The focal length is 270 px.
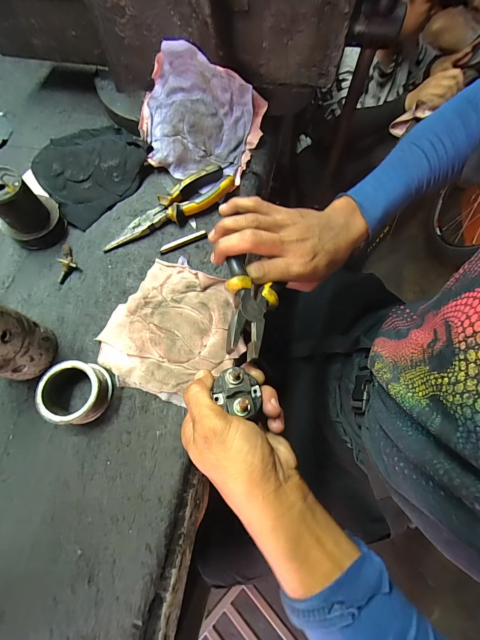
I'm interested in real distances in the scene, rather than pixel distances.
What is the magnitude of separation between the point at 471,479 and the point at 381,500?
0.23m

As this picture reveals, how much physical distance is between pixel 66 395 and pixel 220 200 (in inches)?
12.30

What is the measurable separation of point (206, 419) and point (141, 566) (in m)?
0.18

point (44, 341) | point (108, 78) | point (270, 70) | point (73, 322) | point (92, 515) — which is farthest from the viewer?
point (108, 78)

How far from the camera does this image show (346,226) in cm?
29.8

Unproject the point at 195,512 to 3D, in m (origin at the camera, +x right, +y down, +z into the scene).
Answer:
(-0.050, 0.219, 0.306)

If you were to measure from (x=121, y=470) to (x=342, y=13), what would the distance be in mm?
569

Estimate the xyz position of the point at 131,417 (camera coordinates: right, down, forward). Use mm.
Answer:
(-121, 108, 298)

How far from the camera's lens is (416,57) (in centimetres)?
107.3

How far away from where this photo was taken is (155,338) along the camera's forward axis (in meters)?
0.31

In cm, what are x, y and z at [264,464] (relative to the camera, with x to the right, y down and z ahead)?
(1.7, 9.9, 18.3)

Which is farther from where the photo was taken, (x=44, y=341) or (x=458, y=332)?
(x=44, y=341)

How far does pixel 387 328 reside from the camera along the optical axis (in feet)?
1.37

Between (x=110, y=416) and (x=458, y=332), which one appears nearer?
(x=458, y=332)

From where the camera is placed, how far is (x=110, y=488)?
0.904 ft

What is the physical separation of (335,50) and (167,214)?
293 mm

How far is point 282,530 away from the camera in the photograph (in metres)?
0.18

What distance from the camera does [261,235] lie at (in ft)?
0.84

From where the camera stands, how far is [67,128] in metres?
0.46

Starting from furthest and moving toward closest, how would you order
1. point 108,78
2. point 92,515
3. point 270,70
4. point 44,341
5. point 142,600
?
point 108,78 → point 270,70 → point 44,341 → point 92,515 → point 142,600

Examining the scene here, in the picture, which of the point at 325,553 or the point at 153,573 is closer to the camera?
the point at 325,553

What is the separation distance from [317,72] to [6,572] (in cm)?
66.7

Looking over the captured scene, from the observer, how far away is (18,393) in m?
0.30
